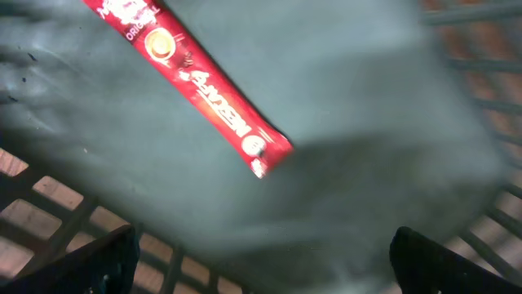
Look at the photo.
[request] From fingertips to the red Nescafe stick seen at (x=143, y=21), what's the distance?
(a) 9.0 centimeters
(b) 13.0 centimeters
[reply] (b)
